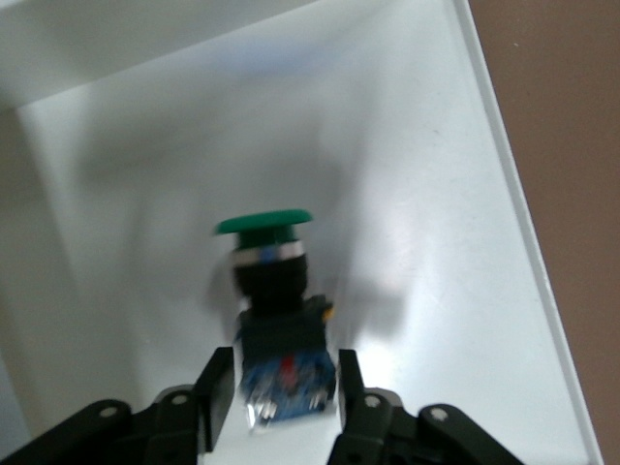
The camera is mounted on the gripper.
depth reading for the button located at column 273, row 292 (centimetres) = 15
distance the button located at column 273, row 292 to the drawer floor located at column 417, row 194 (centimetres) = 9
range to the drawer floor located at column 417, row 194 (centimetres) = 19
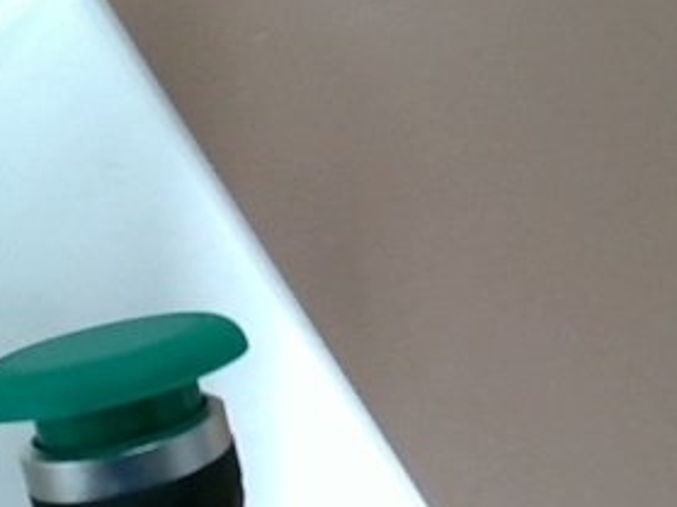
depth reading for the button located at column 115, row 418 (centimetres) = 12
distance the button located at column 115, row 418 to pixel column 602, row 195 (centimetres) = 33
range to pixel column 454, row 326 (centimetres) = 40
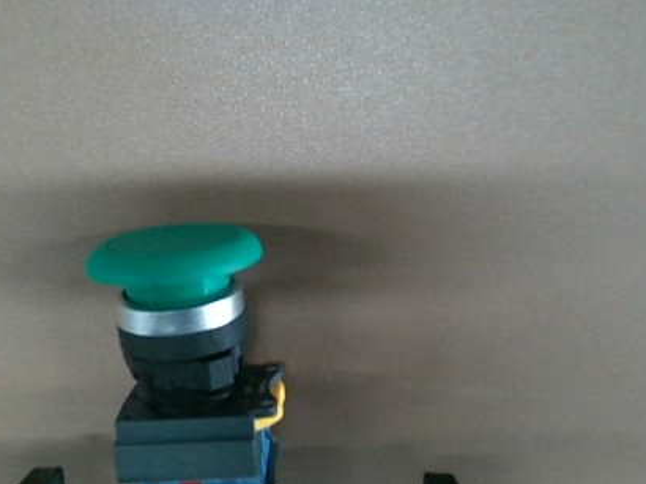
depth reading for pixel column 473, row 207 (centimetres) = 15
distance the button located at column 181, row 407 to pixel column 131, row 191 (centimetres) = 5
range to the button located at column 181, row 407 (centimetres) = 14
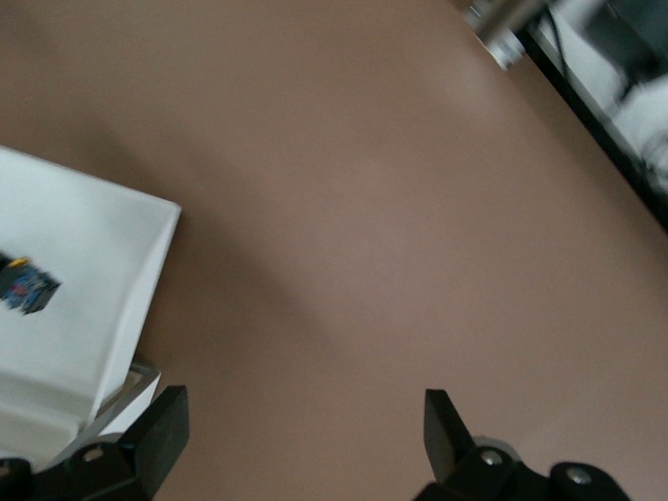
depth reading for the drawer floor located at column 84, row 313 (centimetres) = 40
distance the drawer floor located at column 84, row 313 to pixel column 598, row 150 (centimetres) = 63
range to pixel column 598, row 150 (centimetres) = 51
